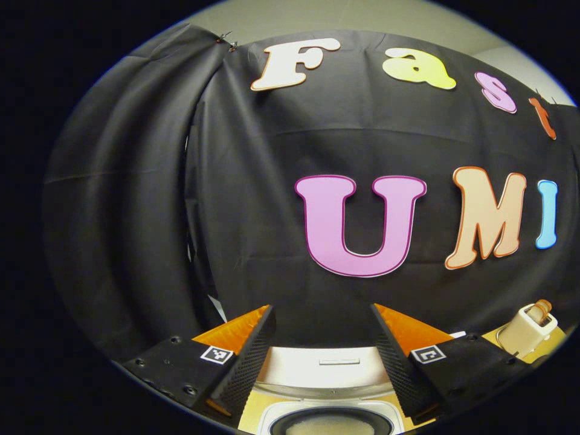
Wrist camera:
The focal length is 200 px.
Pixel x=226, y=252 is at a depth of 0.442 m.
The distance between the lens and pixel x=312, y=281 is 0.459 m.
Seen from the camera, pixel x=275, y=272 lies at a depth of 0.454 m.
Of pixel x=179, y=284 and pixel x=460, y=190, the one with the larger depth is pixel x=179, y=284.
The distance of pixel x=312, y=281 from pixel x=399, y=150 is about 0.420 m.
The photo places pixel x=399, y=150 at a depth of 0.362 m.
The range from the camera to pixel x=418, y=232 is 0.367 m.
